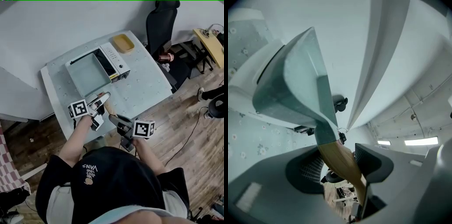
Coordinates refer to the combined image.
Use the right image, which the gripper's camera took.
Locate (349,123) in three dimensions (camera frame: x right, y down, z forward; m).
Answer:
(0.417, 0.496, 2.889)

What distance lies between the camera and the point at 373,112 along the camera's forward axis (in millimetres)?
1992

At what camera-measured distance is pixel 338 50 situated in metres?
0.36

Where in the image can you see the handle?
(331, 150)

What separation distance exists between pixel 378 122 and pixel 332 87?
138.82 inches

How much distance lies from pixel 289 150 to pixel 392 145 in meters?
4.31

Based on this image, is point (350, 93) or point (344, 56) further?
point (350, 93)

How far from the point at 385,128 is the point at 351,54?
3.71m

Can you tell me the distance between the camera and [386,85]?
2.287 ft

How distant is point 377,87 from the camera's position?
2.227ft

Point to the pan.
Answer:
[293, 83]

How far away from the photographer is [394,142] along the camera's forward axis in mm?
2595

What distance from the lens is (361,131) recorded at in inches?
175.68

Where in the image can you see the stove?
[241,94]

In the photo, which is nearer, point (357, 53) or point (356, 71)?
point (357, 53)

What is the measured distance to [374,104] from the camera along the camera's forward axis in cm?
124.1

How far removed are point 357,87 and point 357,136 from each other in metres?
4.15

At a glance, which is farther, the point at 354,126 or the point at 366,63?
the point at 354,126

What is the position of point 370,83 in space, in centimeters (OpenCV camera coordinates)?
(38.2, -36.5, 76.3)

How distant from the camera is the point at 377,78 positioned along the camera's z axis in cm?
61.3
